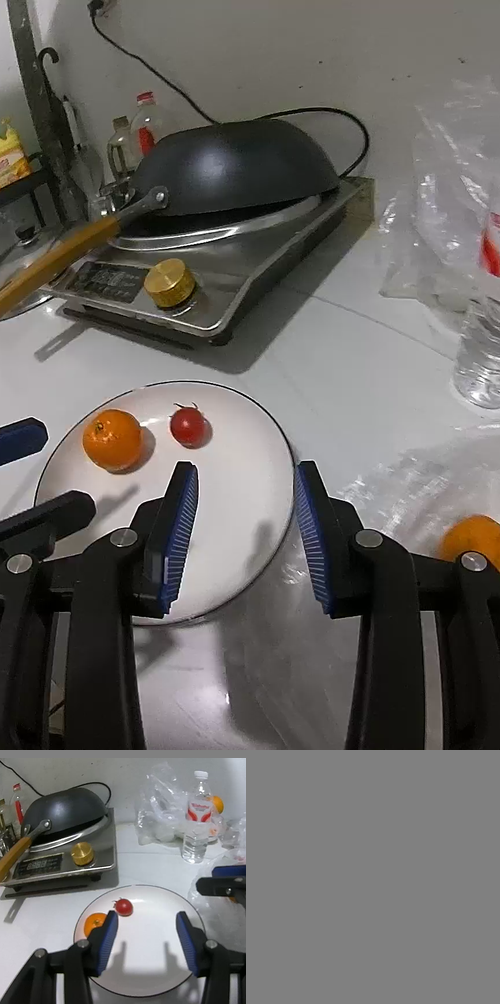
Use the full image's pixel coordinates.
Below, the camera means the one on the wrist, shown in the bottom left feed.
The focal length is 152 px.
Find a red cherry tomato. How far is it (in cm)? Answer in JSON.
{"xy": [124, 907], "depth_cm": 22.4}
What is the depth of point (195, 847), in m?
0.345
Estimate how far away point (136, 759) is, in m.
0.473
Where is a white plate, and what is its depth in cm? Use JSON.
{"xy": [159, 905], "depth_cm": 24.4}
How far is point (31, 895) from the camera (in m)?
0.275
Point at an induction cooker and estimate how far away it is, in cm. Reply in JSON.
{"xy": [68, 863], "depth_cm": 24.8}
